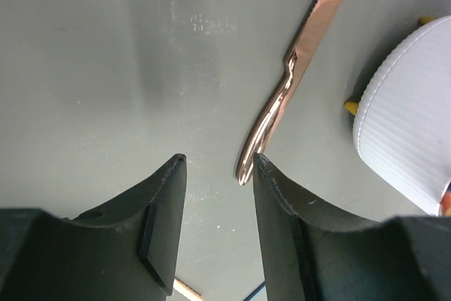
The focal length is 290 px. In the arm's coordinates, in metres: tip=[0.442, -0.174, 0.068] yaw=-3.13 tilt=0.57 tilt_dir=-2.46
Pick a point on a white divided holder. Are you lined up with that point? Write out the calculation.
White divided holder: pixel (402, 125)
Spot straight below the gripper: (186, 119)
Error right in the picture ≈ 0.135 m
Error up in the picture ≈ -0.011 m
Picture right, in the arm's axes = (cos(yaw), sin(yaw)) = (cos(-3.13), sin(-3.13)) = (-1.000, -0.012)
Picture up, in the arm's axes = (-sin(yaw), cos(yaw)) = (0.012, -1.000)
Move = error right * picture right + error up * picture up = 0.135 * (-1.000, -0.012) + (-0.011) * (0.012, -1.000) = (-0.135, 0.009) m
New position = tip + move = (0.442, -0.174) + (-0.135, 0.009) = (0.307, -0.165) m
Distance to move = sqrt((-0.135)^2 + 0.009^2) = 0.135 m
Lined up (within 0.02 m)? 0.135 >= 0.02, so no
